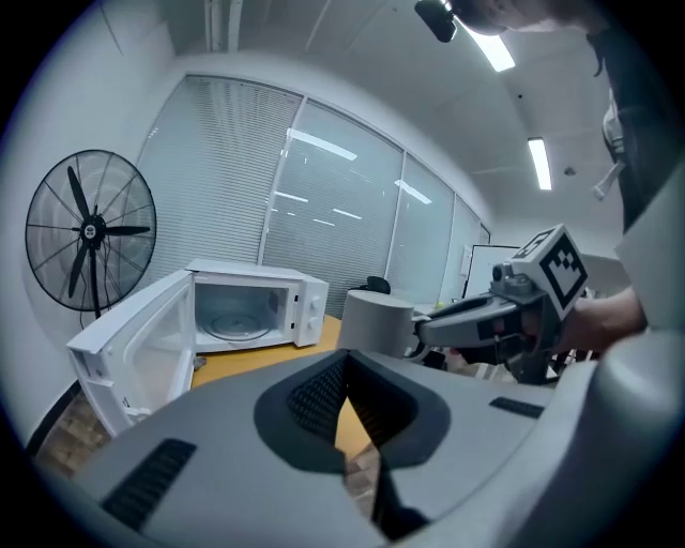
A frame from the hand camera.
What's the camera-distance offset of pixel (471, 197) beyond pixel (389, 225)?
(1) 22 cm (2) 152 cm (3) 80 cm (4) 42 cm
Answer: (3) 80 cm
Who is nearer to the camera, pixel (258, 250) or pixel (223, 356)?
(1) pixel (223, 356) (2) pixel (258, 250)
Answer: (1) pixel (223, 356)
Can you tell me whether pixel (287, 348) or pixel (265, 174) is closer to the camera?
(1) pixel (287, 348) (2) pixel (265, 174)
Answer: (1) pixel (287, 348)
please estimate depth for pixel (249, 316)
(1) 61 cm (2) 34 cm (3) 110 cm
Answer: (1) 61 cm
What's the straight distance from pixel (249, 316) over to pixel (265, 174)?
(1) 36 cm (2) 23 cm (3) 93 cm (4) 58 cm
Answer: (3) 93 cm
